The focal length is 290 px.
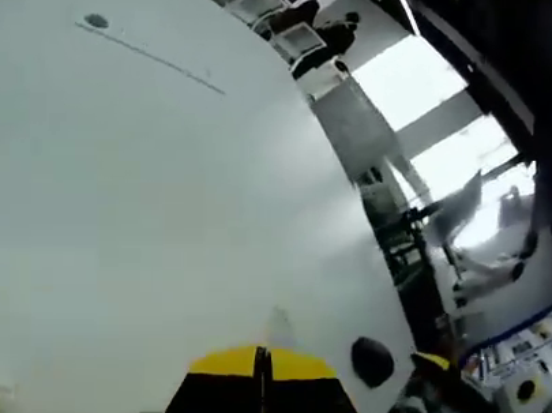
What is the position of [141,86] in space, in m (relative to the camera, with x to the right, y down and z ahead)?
(-0.158, -0.143, 0.294)

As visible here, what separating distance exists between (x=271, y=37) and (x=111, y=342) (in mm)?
2933

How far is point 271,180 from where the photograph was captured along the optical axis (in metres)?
0.422

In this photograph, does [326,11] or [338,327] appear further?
[326,11]

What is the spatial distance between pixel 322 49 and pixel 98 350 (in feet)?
11.274

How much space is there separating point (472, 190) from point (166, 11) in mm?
899

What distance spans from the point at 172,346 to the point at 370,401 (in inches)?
12.24

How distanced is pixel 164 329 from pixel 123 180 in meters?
0.125

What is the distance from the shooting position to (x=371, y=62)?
4895mm

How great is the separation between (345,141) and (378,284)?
1.003 meters

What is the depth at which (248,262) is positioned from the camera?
11.52 inches

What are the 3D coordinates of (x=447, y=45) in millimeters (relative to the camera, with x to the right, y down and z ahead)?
(3013, -2793, 3790)

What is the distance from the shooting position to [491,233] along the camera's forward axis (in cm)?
329.6

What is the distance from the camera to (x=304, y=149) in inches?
24.14

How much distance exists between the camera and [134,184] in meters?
0.226

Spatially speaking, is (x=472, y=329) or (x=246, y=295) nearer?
(x=246, y=295)

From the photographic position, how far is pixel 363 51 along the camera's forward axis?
4911 millimetres

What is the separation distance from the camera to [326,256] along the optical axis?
437 mm

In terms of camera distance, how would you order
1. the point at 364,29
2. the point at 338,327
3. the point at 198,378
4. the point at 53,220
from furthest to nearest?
the point at 364,29 > the point at 338,327 > the point at 53,220 > the point at 198,378

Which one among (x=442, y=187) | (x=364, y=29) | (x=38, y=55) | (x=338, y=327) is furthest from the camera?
(x=364, y=29)

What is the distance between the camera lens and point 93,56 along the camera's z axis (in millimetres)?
248

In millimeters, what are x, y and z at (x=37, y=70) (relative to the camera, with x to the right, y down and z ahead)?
(-223, -131, 179)

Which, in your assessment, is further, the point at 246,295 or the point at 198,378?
the point at 246,295
